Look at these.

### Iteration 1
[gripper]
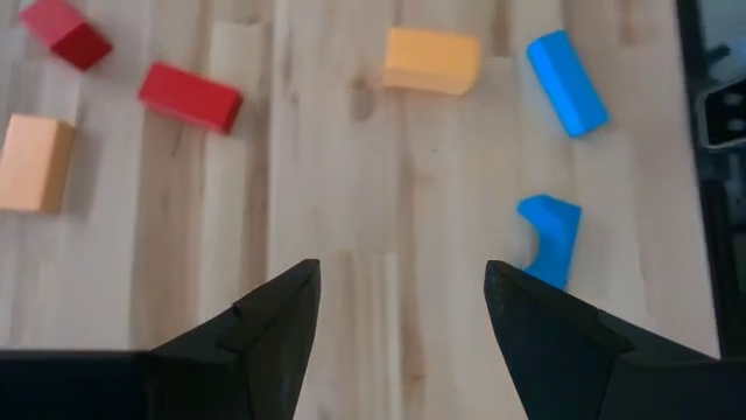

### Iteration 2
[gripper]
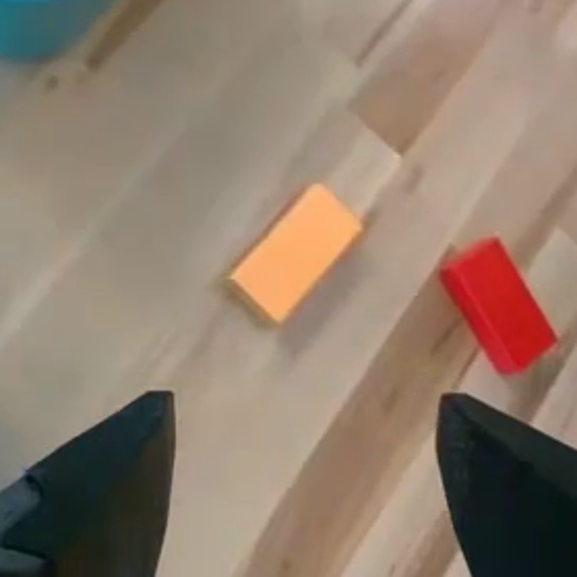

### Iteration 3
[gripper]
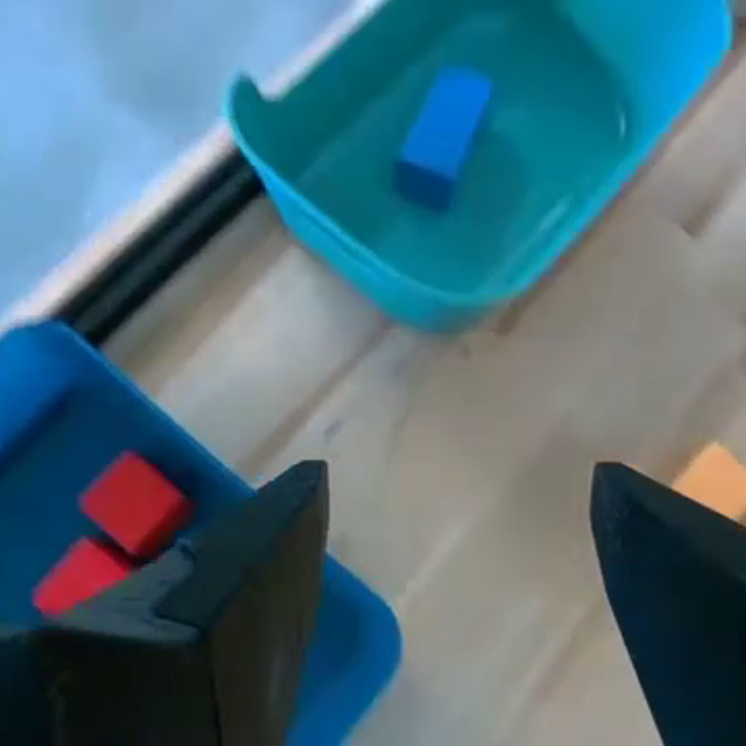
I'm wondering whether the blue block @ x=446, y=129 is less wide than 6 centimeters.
yes
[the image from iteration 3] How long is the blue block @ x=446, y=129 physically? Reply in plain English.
Looks like 6.7 centimeters.
